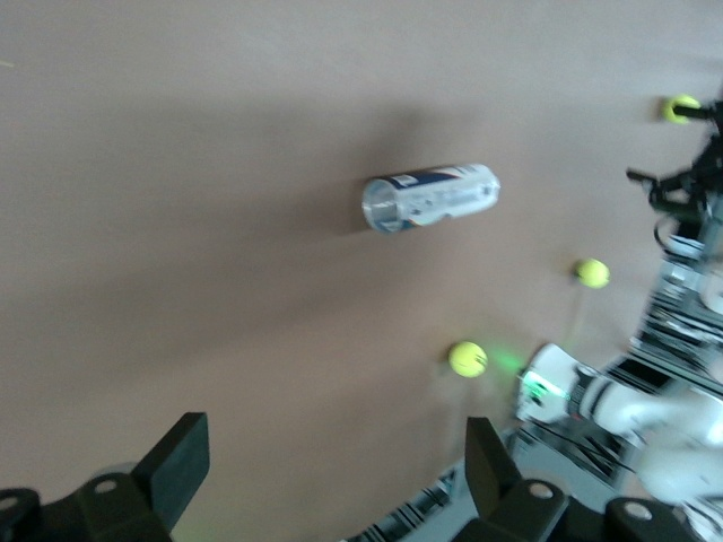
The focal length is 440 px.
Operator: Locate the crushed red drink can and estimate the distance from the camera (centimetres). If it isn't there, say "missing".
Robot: missing
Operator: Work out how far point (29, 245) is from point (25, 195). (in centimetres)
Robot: 4.5 cm
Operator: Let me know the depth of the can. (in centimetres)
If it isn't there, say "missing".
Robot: 59.1 cm
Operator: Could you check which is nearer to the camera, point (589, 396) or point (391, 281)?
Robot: point (391, 281)
